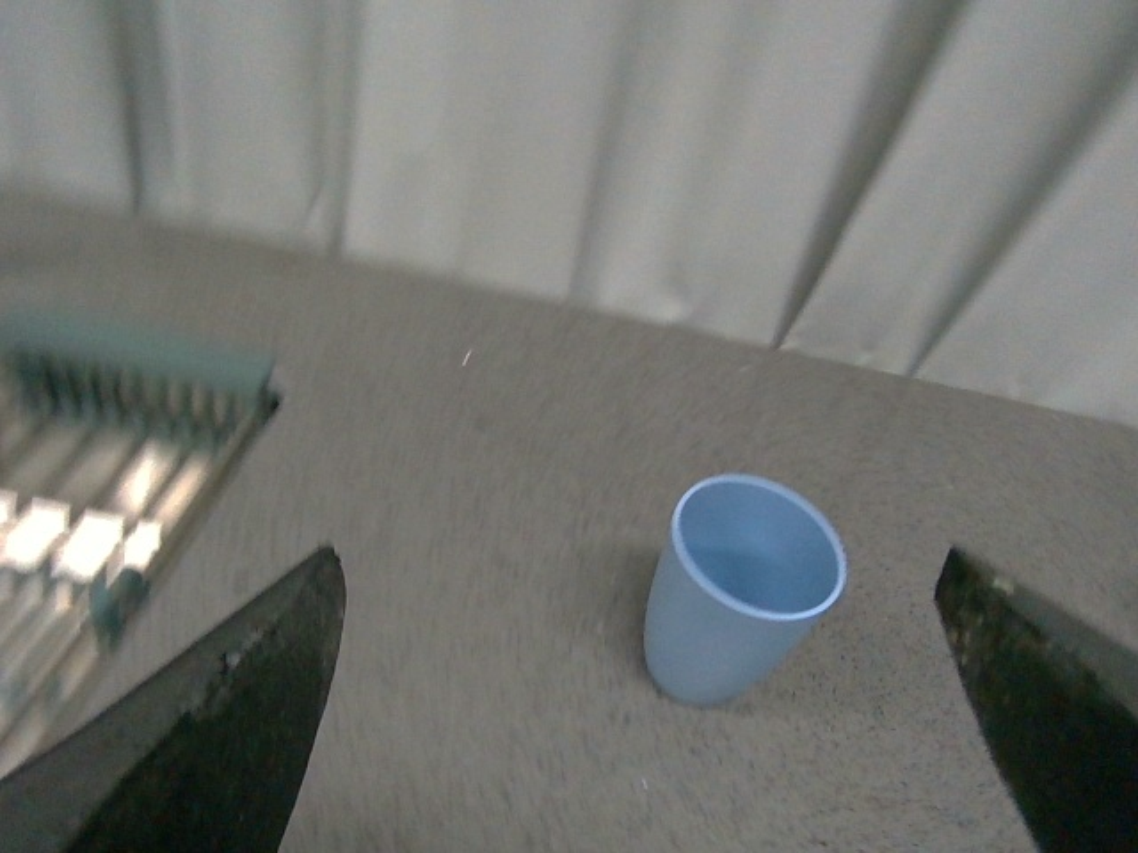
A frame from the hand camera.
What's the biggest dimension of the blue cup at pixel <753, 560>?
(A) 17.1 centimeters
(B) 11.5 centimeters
(B) 11.5 centimeters
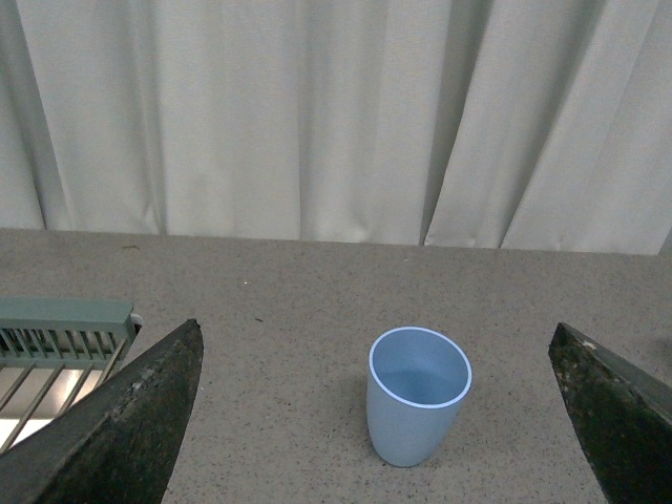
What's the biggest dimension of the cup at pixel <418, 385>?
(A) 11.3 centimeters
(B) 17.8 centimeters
(A) 11.3 centimeters
